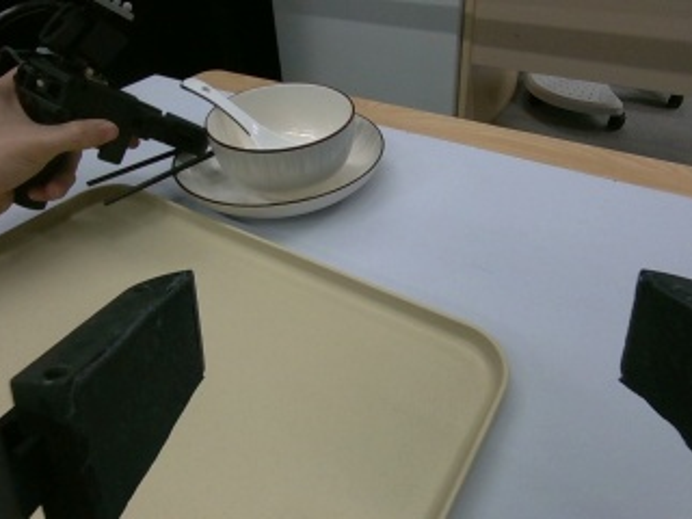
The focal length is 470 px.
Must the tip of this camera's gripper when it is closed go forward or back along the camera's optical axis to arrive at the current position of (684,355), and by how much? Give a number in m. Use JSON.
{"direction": "back", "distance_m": 0.035}

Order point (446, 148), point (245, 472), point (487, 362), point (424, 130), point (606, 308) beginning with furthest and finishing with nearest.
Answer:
point (424, 130), point (446, 148), point (606, 308), point (487, 362), point (245, 472)

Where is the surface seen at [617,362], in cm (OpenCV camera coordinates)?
(15.1, 5.7, 25.2)

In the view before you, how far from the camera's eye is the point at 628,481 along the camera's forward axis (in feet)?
0.67

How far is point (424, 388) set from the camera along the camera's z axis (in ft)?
0.82

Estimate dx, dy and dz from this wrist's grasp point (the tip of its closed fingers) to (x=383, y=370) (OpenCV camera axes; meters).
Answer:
(0.007, 0.055, 0.149)

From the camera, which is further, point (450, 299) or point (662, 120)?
point (662, 120)

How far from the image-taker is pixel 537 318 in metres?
0.28

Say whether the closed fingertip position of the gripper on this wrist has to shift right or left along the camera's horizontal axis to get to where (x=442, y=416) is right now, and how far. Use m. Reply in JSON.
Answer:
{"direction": "right", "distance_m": 0.035}

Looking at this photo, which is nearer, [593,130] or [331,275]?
[331,275]

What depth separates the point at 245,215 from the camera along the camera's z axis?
13.88 inches

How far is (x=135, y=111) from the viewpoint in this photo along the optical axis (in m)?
0.34

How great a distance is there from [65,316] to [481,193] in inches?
12.50

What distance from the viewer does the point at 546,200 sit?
1.223ft

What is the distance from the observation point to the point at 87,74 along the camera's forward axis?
331 millimetres

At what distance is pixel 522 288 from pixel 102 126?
1.009ft

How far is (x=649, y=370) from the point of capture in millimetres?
85

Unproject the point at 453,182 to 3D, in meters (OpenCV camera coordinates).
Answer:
(0.093, -0.067, 0.404)

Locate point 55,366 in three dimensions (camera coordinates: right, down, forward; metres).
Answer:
(-0.037, 0.014, 0.062)

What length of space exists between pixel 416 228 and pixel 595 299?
13.4 centimetres

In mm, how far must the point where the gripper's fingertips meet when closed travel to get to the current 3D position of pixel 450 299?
197

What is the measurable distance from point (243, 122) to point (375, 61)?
130.9 centimetres

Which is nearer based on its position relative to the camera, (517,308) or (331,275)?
(517,308)

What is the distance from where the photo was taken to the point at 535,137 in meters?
0.48

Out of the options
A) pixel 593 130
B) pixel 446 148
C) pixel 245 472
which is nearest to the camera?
pixel 245 472

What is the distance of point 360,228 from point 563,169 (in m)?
0.20

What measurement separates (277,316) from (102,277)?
0.454ft
